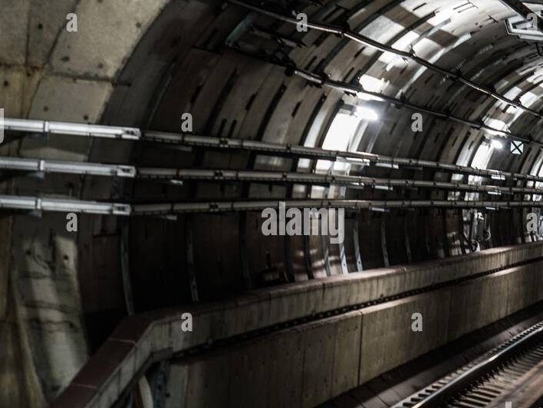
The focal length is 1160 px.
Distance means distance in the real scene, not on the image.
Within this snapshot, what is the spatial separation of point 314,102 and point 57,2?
19.1 feet

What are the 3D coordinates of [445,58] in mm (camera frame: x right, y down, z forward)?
(3000, -2500, 20113)

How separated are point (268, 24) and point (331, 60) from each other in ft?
8.93

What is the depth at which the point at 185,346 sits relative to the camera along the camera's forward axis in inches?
457

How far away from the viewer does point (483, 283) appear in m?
24.6

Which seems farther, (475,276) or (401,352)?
(475,276)

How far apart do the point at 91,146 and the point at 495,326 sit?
1687cm

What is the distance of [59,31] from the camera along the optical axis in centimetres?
1105

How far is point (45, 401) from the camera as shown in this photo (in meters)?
11.1

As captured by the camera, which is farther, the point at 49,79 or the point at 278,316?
the point at 278,316

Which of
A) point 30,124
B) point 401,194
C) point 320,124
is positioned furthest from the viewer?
point 401,194

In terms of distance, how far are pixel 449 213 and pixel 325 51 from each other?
33.5ft

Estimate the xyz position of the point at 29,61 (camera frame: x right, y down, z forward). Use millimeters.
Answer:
(-2282, -1343, 11103)

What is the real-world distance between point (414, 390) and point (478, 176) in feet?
27.8

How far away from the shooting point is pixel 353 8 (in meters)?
15.5

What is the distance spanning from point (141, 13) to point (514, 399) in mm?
9410

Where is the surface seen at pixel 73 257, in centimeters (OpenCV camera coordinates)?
(-186, 51, 1096)

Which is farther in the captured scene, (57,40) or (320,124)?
(320,124)

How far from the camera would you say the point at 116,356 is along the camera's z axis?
10387mm

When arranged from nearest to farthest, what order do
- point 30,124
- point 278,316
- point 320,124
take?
point 30,124 → point 278,316 → point 320,124

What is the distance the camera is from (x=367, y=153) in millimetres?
18289

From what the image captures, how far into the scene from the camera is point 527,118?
28580mm

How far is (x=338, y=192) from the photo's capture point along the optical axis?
18179mm
